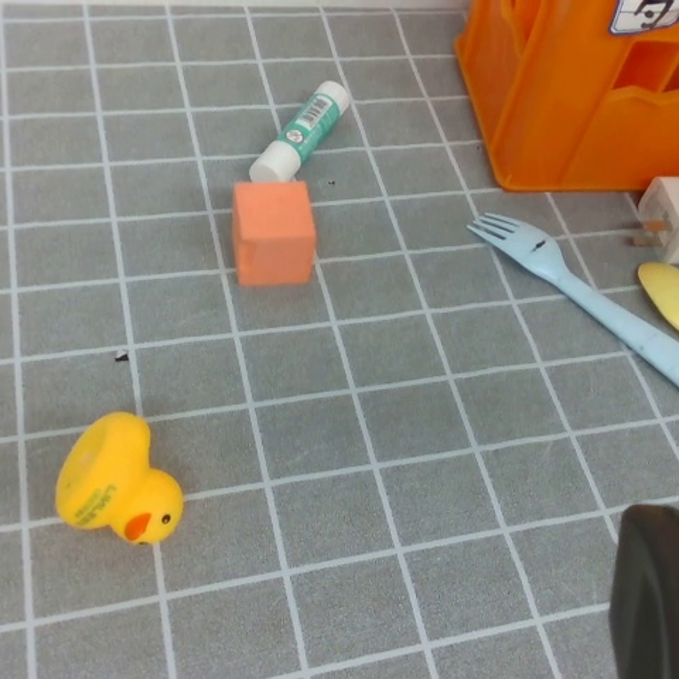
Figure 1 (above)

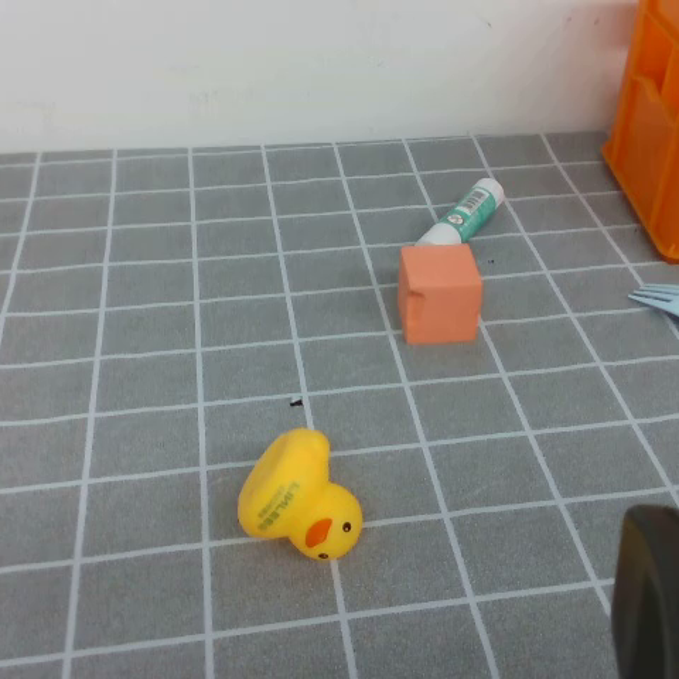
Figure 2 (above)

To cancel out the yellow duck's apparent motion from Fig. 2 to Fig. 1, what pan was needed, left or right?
left
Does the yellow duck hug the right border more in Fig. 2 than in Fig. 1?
yes
